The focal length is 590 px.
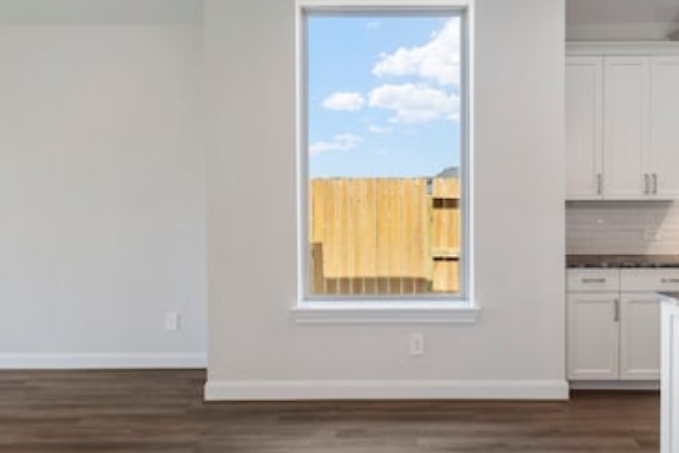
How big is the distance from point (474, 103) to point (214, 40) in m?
1.70

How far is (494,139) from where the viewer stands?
12.2ft

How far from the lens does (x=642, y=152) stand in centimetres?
409

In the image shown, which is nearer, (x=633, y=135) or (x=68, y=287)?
(x=633, y=135)

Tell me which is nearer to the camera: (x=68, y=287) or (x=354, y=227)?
(x=354, y=227)

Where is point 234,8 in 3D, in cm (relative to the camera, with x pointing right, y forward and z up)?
(-65, 380, 139)

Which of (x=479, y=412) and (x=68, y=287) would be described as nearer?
(x=479, y=412)

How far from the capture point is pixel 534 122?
146 inches

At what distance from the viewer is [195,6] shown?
4542 mm

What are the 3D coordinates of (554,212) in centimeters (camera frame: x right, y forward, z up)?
(139, 372, 9)

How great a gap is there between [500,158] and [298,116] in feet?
4.33

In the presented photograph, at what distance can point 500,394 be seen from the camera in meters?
3.76

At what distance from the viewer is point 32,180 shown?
4.83 meters

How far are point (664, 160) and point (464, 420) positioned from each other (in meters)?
2.36

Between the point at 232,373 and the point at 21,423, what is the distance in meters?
1.22

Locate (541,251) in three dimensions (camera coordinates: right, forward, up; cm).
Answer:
(131, 374, -16)

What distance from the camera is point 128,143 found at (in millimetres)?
4768

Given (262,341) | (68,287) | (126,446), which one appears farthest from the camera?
(68,287)

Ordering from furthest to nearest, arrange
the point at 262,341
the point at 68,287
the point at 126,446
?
the point at 68,287, the point at 262,341, the point at 126,446

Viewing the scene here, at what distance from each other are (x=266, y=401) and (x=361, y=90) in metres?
2.12

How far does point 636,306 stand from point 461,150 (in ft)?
5.15

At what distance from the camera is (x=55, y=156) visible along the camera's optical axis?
189 inches

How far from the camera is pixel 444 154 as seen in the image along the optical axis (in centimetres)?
394
